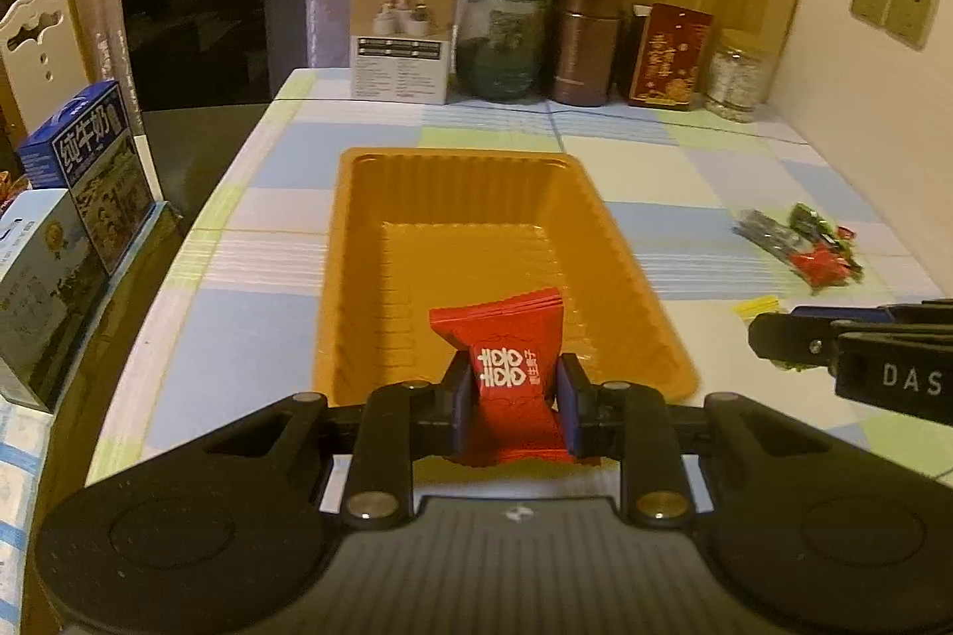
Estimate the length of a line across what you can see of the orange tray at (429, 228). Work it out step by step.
Physical size ≈ 21.3 cm
Edges: (324, 277), (642, 273)
Size in pixels = √((642 - 324)² + (277 - 273)²) = 318 px
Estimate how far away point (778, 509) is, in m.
0.05
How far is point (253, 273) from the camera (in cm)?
36.8
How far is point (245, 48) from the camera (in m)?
0.72
